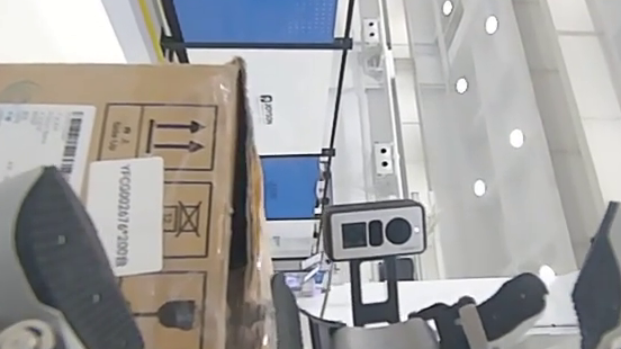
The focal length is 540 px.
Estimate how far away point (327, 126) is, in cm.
400.9
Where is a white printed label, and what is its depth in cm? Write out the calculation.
Location: (126, 191)
Edge pixels: (125, 160), (125, 274)
Apparent size = 274 - 160 = 114 px
Physical size ≈ 4.8 cm
Distance = focal length × physical size / apparent size = 540 × 4.8 / 114 = 22.7 cm
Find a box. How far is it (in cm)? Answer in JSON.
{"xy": [155, 145], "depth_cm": 22.9}
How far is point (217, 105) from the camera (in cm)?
23.9
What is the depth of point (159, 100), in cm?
23.8
